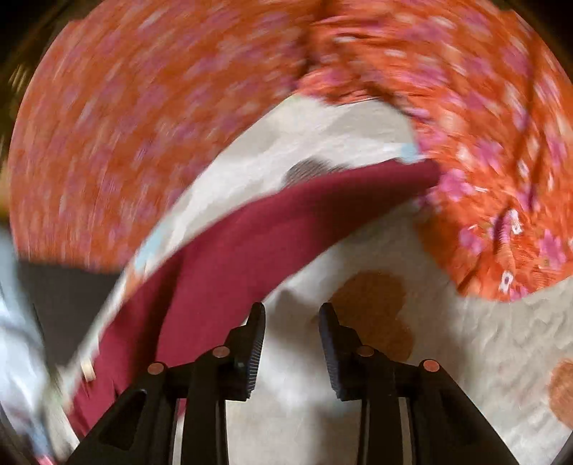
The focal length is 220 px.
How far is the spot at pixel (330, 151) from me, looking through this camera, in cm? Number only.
17.5
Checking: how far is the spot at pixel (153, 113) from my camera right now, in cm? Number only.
21.3
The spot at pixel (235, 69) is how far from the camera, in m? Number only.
0.225
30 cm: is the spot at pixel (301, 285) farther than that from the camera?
nope
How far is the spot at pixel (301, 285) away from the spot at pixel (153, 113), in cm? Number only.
29.2
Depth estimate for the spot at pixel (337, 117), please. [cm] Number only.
19.5
